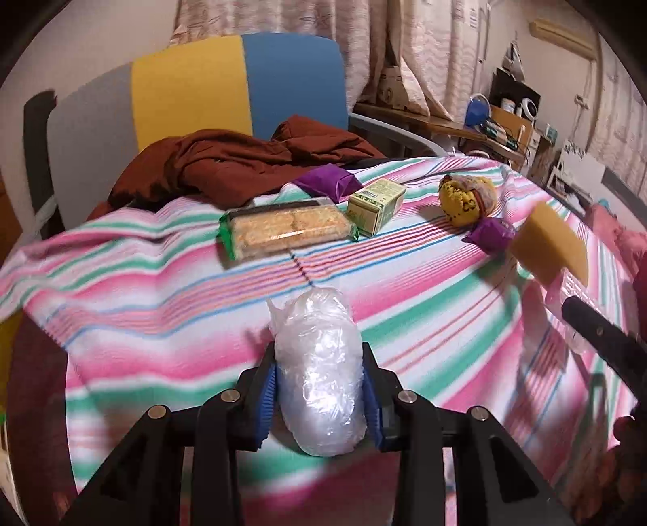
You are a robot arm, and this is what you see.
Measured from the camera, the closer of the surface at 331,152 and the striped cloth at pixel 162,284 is the striped cloth at pixel 162,284.
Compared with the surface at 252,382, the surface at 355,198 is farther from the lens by 11.6 centimeters.
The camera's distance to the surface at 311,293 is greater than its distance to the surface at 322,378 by 2.4 centimeters.
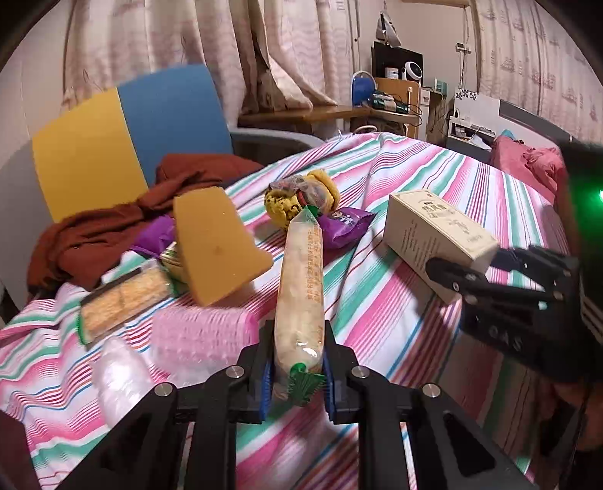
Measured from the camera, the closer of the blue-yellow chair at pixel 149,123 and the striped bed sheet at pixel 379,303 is the striped bed sheet.
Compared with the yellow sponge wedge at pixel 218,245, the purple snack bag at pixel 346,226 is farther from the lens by 4.6 centimeters.
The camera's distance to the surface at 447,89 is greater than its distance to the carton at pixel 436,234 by 171.0 centimeters.
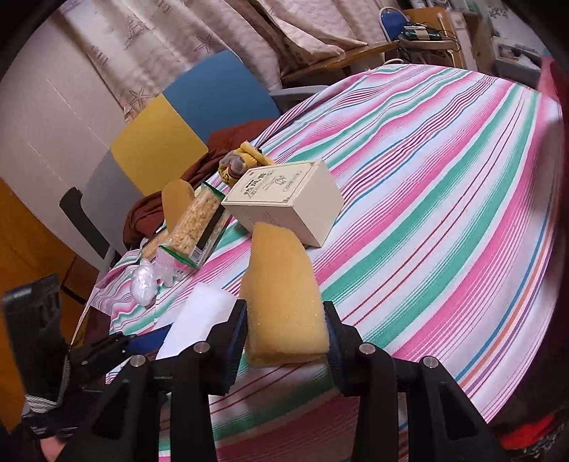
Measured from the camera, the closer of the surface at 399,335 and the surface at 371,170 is the surface at 399,335.
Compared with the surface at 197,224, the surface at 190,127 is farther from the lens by 56.2 centimeters.
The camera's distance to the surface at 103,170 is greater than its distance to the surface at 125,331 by 52.3 centimeters.
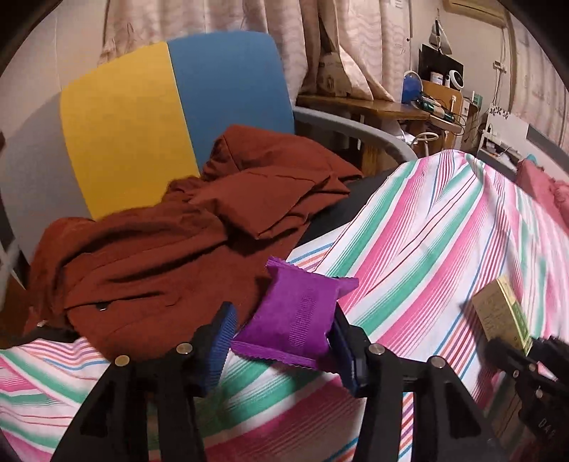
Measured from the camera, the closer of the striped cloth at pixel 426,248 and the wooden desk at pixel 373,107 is the striped cloth.
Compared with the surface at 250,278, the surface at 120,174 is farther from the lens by 33.7 centimeters.
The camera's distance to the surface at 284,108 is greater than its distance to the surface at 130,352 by 56.5 centimeters.
